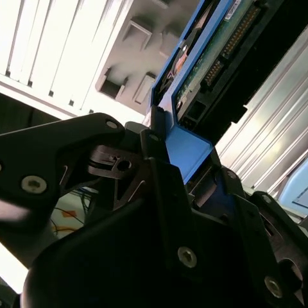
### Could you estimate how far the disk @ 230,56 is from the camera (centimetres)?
Depth: 11.8 centimeters.

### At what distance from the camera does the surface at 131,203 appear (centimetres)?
About 8.6 centimeters.

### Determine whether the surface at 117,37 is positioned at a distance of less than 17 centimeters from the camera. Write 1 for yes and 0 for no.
0

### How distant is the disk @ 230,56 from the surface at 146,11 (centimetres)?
Estimated: 33.1 centimeters.

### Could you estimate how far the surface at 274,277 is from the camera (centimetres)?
The camera is 7.6 centimeters from the surface at 274,277.

